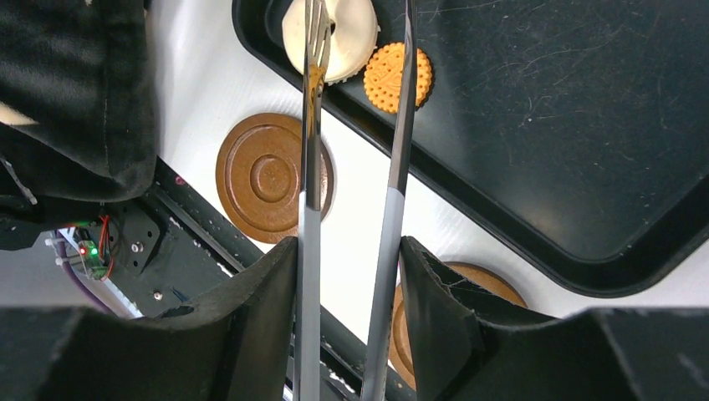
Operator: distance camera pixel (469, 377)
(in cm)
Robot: It's 6.3 centimeters away.
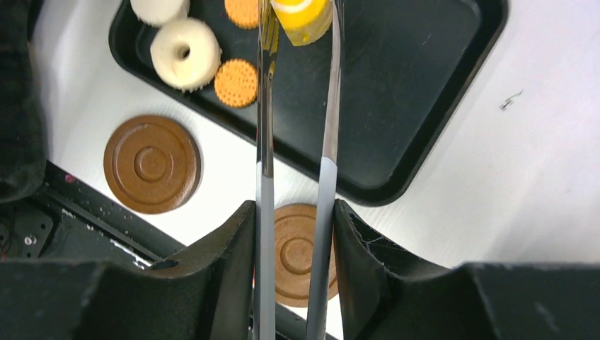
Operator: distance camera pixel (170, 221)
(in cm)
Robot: It's 34.4 centimeters away.
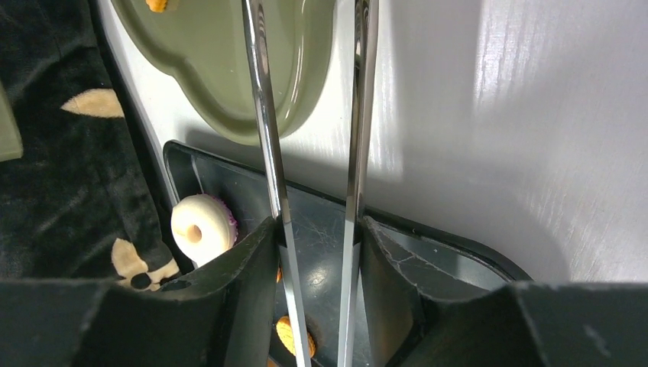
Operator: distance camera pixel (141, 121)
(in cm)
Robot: It's 40.5 centimeters away.
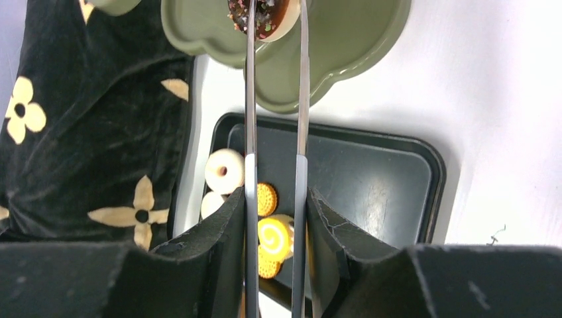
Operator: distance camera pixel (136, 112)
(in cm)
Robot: It's 46.5 centimeters away.
